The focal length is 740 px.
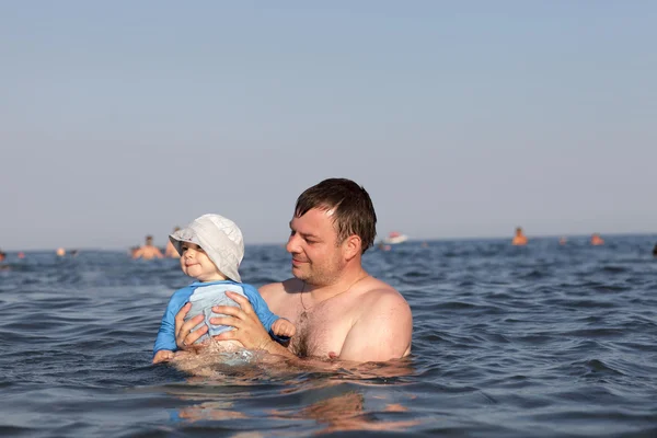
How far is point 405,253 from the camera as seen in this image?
49.8 m

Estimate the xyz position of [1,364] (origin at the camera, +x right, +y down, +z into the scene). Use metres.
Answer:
(-2.91, 1.29, 6.55)

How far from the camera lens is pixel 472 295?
1316 cm

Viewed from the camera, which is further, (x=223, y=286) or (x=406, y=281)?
(x=406, y=281)

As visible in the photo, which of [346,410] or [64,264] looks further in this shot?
[64,264]

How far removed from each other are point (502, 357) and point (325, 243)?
220 centimetres

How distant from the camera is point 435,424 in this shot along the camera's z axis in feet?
13.8

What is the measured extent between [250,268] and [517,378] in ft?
73.9

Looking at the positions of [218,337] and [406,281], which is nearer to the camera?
[218,337]

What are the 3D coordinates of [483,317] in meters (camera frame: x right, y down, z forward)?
(2.12, 1.34, 10.09)

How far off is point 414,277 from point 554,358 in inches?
505

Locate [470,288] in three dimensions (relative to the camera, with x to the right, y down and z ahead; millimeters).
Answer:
(2856, 1400, 14828)

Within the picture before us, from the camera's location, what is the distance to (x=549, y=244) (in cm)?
6494

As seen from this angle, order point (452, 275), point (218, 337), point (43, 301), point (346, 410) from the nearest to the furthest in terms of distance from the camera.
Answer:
point (346, 410)
point (218, 337)
point (43, 301)
point (452, 275)

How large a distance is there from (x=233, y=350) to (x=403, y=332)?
4.32ft

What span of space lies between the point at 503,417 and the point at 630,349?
3.38 metres

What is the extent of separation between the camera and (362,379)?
5.20 m

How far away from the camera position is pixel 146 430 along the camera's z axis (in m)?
4.05

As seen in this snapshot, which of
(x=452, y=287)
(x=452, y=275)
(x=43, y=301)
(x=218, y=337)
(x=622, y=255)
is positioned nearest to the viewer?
(x=218, y=337)

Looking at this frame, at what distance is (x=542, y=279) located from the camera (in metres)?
17.1

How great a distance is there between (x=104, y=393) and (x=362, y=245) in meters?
2.27

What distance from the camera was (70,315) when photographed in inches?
420

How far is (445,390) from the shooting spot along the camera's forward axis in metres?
5.18
